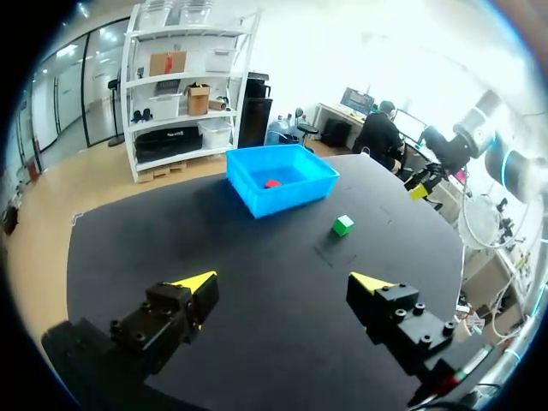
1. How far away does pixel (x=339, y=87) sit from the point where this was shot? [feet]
7.7 feet
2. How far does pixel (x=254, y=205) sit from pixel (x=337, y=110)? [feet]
8.3 feet
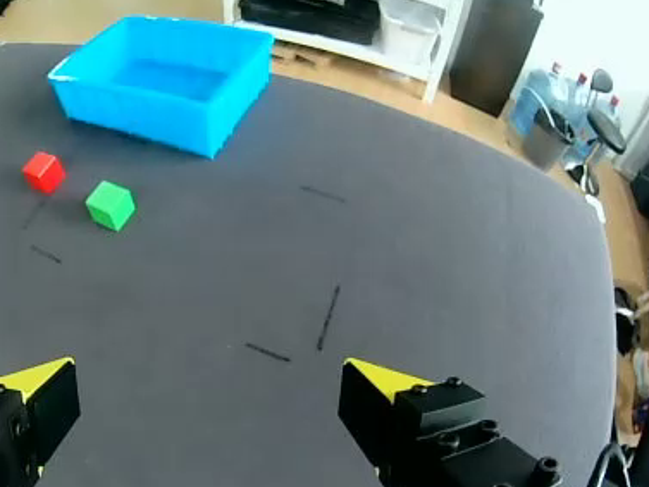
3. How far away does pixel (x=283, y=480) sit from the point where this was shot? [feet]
0.7 feet
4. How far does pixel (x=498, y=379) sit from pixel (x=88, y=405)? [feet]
1.1 feet
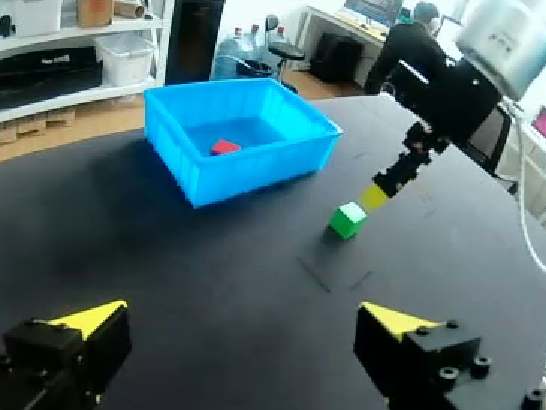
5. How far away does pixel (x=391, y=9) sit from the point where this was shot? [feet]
7.3 feet
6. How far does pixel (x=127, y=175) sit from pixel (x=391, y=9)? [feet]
9.1 feet
